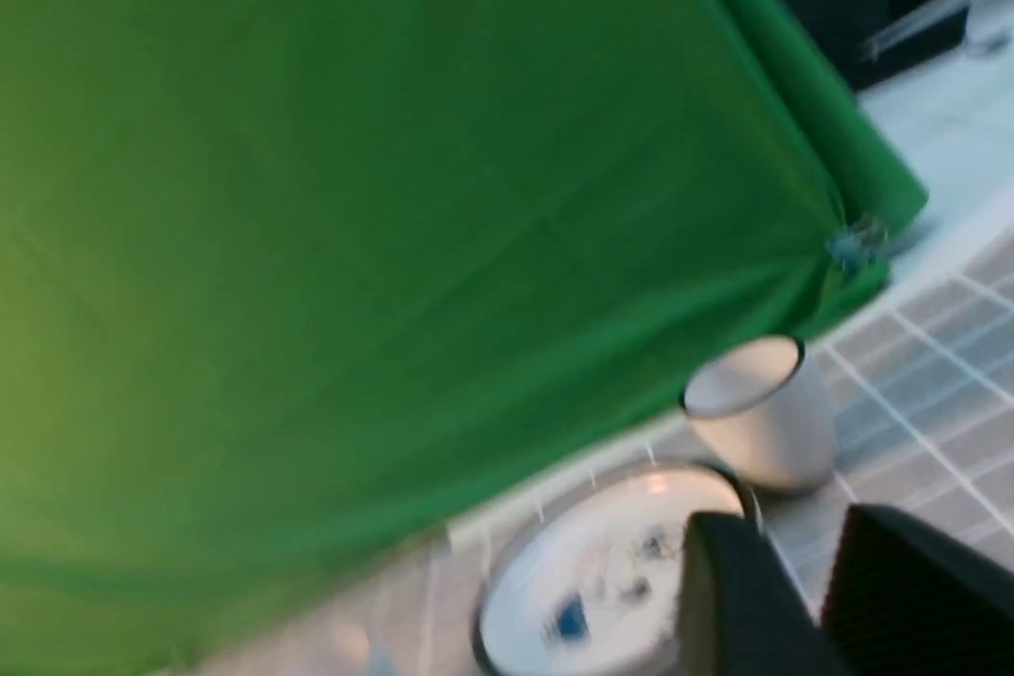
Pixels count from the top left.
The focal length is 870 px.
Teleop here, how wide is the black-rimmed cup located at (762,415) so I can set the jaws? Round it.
7 centimeters
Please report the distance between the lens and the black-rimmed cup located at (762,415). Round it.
48 centimeters
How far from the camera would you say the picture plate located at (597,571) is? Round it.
54 centimeters
